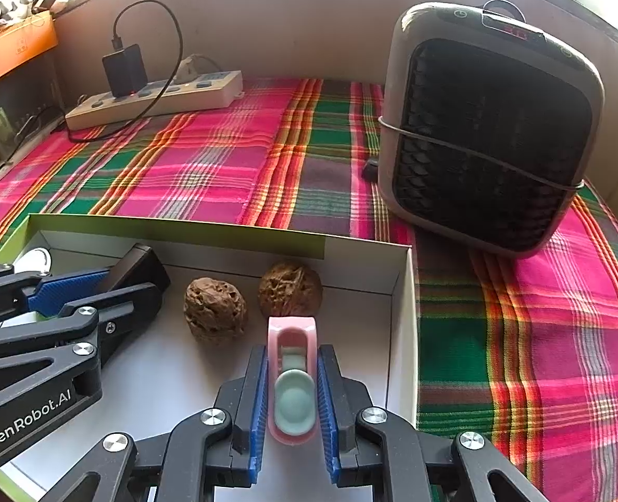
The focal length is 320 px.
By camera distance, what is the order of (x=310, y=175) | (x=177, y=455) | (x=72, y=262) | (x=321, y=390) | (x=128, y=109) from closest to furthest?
(x=177, y=455) < (x=321, y=390) < (x=72, y=262) < (x=310, y=175) < (x=128, y=109)

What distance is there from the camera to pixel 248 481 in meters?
0.059

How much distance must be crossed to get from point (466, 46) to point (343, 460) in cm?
15.9

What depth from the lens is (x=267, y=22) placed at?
1.147 ft

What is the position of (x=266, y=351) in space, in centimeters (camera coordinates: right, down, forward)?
(-1.6, 3.7, 11.4)

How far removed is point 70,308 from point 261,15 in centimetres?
42.0

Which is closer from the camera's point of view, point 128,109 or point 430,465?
point 430,465

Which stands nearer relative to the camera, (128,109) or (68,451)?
(68,451)

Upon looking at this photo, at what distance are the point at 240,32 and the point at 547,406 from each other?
499 mm

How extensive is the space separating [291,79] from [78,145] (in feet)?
0.958

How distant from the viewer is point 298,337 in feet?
0.373

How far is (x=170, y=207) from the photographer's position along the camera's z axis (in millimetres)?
205

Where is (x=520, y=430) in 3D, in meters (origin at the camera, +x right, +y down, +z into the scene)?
(0.099, 0.079, 0.106)

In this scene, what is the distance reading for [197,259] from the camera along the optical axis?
0.518 ft

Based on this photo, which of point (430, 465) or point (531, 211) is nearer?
point (430, 465)

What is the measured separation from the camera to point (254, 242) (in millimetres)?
143

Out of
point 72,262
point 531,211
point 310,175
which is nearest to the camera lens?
point 531,211

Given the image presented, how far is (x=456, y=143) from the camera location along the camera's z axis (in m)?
0.139

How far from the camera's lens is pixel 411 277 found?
120mm

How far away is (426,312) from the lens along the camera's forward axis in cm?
15.1

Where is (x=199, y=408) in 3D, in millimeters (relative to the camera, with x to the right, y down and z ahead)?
(-45, 65, 117)

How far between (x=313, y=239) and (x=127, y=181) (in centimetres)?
18.6

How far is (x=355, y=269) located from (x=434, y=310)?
0.157 ft
